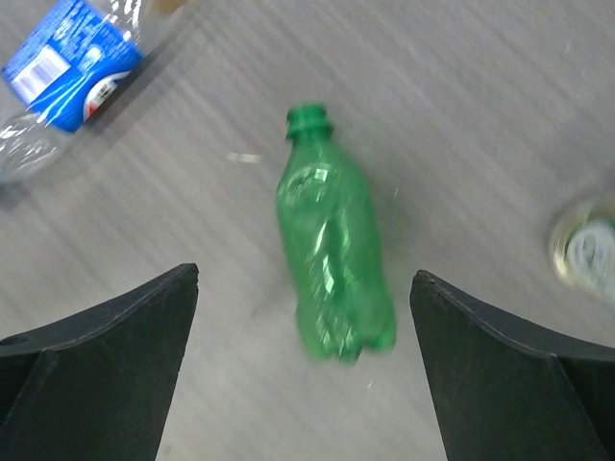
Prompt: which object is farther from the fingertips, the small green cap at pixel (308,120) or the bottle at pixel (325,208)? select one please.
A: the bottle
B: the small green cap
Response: B: the small green cap

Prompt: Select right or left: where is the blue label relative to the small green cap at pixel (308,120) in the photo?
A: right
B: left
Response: B: left

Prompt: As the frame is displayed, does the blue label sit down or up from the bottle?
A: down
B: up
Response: B: up

